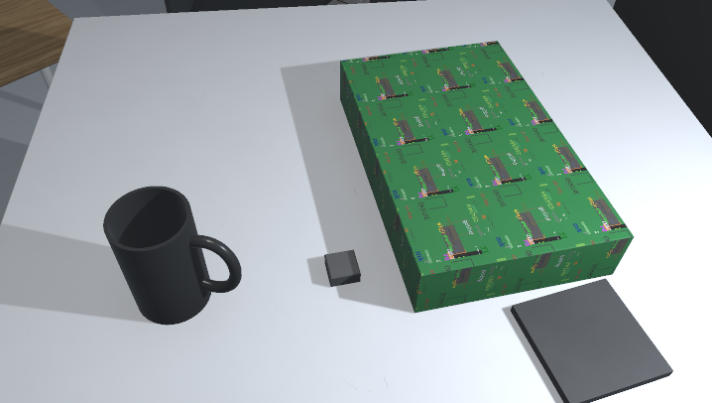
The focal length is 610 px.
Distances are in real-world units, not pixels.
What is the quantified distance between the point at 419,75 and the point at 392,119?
8.1cm

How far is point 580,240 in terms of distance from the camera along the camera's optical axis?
515 mm

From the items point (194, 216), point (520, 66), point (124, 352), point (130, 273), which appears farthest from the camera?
point (520, 66)

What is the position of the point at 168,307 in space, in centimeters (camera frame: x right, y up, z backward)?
(-15.4, -8.7, -49.7)

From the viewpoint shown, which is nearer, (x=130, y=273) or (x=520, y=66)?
(x=130, y=273)

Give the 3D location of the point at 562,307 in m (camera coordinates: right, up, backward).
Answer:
(0.178, -0.091, -0.527)

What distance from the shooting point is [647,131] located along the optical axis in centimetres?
69.6

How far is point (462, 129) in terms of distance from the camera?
23.89 inches

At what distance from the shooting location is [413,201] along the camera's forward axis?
0.54m

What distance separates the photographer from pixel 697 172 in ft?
2.15

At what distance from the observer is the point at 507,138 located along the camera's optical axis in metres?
0.60

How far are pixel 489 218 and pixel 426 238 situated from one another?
0.06 meters

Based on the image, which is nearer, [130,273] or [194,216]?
[130,273]

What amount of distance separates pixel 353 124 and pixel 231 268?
0.822 feet

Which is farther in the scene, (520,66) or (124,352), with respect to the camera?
(520,66)

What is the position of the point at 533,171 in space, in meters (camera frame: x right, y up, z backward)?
(0.165, 0.028, -0.569)

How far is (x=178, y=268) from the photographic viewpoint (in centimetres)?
47.0

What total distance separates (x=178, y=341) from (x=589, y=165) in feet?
1.49

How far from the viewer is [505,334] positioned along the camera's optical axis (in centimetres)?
51.8

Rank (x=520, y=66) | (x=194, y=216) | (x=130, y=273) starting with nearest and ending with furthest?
(x=130, y=273) → (x=194, y=216) → (x=520, y=66)

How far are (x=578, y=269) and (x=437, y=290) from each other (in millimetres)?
132

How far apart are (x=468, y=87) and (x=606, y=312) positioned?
0.27m

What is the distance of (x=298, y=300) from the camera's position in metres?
0.54
